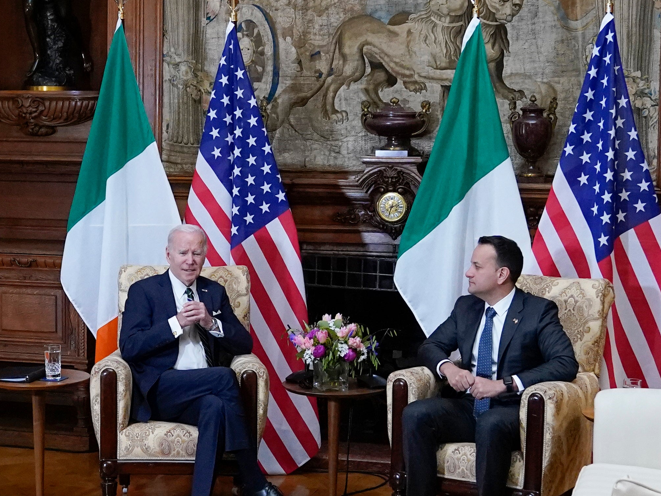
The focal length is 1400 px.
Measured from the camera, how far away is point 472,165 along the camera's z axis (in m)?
6.58

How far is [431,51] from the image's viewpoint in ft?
24.1

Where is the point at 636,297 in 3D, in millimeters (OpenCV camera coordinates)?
(1388, 224, 6481)

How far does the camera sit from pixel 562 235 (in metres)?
6.49

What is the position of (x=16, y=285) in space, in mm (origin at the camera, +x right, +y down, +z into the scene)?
(-1655, 198, 7282)

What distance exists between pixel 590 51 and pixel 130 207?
2437 mm

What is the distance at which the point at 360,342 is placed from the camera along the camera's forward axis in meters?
5.80

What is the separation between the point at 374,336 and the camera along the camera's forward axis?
7292 mm

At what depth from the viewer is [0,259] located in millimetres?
7248

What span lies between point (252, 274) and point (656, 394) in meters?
2.45

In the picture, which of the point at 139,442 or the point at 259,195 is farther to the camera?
the point at 259,195

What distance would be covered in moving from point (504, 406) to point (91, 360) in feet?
8.20

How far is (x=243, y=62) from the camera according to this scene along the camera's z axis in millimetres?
7002

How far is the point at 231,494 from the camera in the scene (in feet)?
21.2

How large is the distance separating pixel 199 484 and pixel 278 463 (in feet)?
4.35

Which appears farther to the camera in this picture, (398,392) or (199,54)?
(199,54)

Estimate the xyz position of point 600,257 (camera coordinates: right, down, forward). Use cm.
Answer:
(123, 4, 649)

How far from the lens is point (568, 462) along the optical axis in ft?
18.0

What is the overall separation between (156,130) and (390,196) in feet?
4.63

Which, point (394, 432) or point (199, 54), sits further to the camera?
point (199, 54)

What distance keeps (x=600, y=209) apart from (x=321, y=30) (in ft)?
6.20
